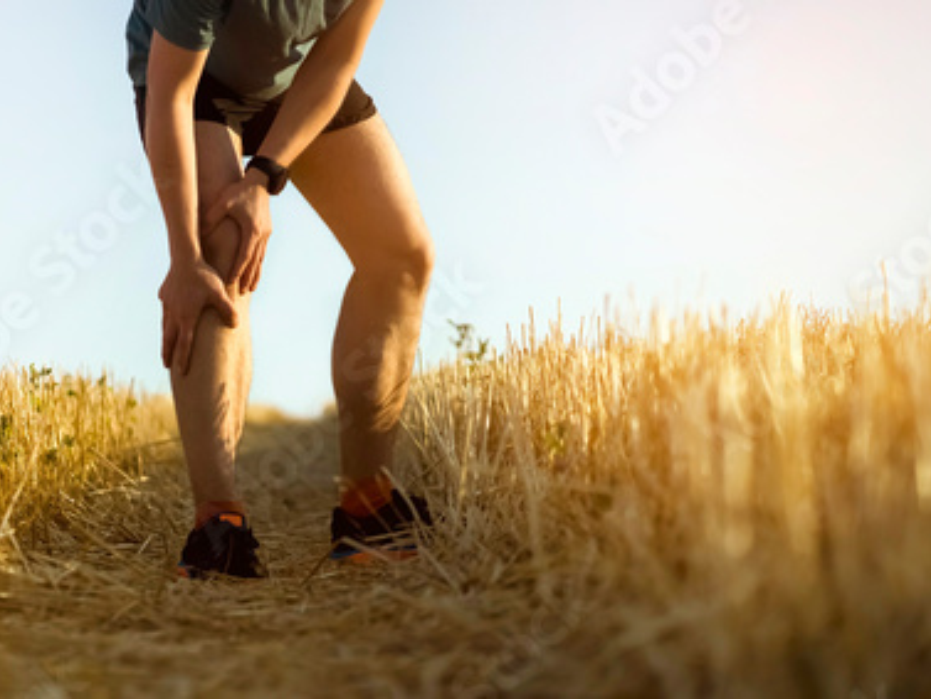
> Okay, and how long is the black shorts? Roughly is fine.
0.4 m
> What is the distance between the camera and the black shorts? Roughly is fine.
2.1 m
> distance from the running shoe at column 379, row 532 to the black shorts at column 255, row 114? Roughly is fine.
0.7 m
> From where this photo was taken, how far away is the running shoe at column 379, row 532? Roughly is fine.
2.1 m
